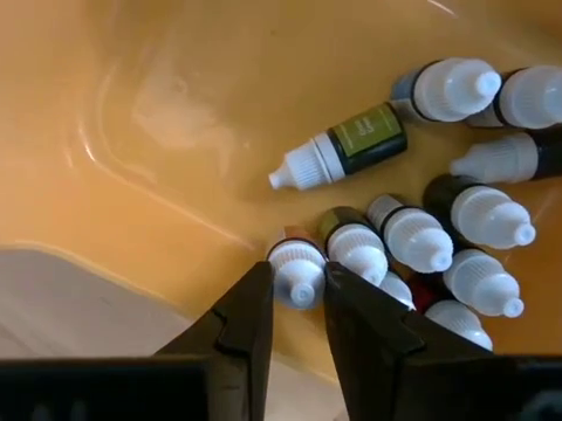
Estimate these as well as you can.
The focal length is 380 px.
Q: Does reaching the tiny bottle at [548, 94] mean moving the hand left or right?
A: That's right.
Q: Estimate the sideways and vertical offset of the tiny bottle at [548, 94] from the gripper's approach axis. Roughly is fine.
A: Move the gripper 7 cm to the right and 5 cm up.
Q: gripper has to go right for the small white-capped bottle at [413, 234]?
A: yep
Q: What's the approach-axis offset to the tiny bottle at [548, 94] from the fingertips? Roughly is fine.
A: The tiny bottle at [548, 94] is 1 cm ahead.
